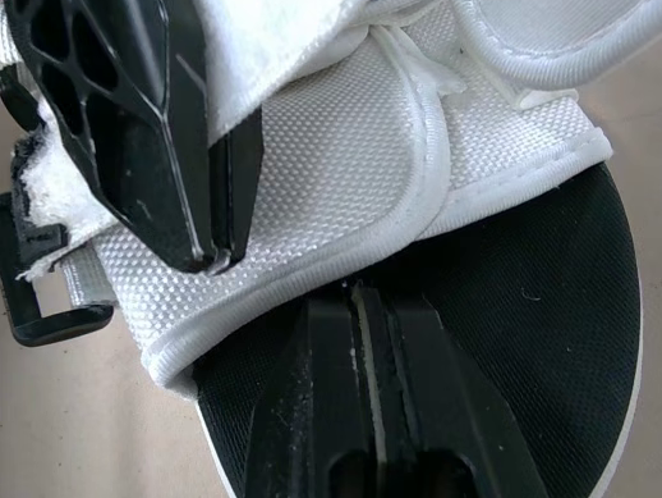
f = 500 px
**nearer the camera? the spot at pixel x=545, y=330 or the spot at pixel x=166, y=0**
the spot at pixel x=166, y=0

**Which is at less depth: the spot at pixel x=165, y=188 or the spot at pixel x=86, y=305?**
the spot at pixel x=165, y=188

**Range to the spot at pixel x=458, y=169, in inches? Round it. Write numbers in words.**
four inches

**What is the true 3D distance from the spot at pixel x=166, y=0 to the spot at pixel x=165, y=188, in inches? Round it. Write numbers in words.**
one inch

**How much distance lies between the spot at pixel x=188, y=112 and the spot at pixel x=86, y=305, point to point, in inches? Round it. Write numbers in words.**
two inches

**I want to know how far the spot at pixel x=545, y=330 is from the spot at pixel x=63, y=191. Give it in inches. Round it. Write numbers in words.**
four inches

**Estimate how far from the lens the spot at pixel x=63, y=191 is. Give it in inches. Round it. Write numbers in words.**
three inches

